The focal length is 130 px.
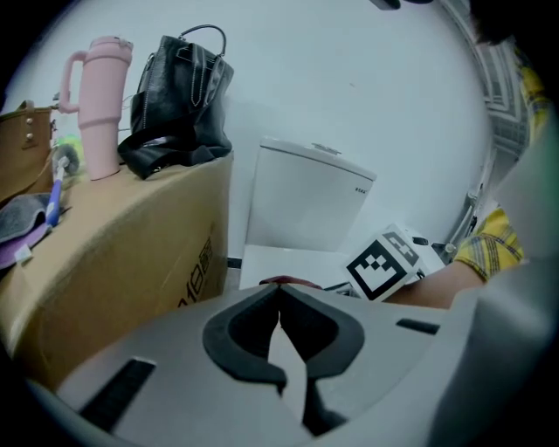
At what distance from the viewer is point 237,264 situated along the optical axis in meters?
0.753

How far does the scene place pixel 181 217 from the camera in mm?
171

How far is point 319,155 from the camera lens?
292mm

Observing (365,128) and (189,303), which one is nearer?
(189,303)

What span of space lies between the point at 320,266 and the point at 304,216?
156 mm

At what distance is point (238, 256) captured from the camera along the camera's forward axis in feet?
2.369

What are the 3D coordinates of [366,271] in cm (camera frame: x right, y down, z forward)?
(10.0, 5.7, 12.9)

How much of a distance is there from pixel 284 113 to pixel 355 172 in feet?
1.078

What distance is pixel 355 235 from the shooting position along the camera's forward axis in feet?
2.436

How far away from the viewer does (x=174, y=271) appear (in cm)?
16.5

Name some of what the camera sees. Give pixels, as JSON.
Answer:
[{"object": "black bag", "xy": [179, 96]}, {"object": "pink tumbler", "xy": [97, 105]}]

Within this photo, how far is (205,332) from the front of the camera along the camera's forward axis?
43 mm

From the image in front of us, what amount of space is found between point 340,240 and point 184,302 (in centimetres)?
48.6

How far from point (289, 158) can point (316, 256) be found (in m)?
0.290

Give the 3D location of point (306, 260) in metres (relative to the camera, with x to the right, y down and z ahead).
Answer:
(0.080, 0.112, 0.370)

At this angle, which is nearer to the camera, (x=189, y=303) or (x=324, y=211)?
(x=189, y=303)

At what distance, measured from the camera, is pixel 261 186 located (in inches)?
12.90

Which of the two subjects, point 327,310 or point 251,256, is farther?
point 251,256
